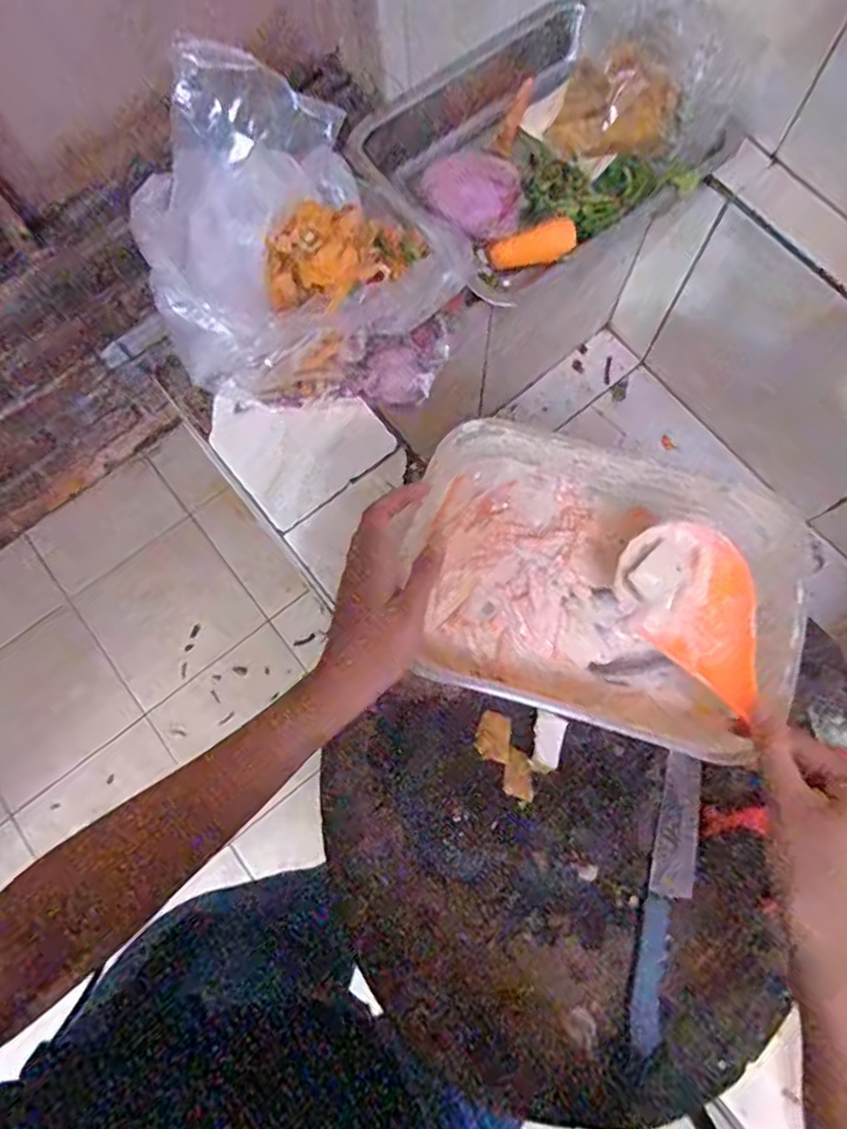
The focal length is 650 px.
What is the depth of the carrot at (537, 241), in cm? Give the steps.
Opposite edges: (489, 266), (576, 230)
Physical size ~ 8.4 cm
Apparent size = sqrt((576 - 489)**2 + (266 - 230)**2) = 94 px
Distance from the camera = focal length * physical size / apparent size = 650 * 8.4 / 94 = 58.1 cm
